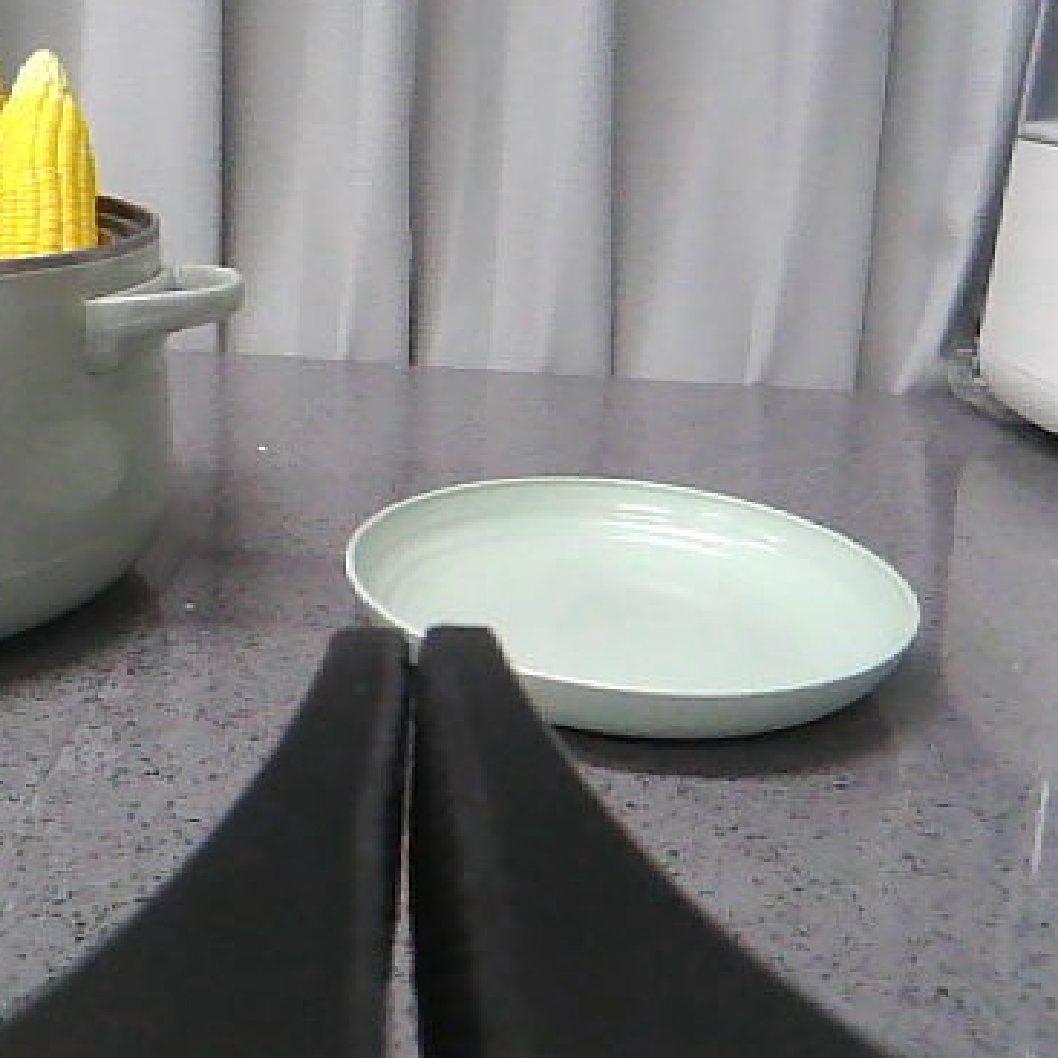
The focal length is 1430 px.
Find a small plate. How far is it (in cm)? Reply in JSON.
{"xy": [658, 609], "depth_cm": 52.6}
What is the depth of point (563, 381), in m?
0.896
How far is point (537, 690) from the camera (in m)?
0.422
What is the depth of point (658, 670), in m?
0.477
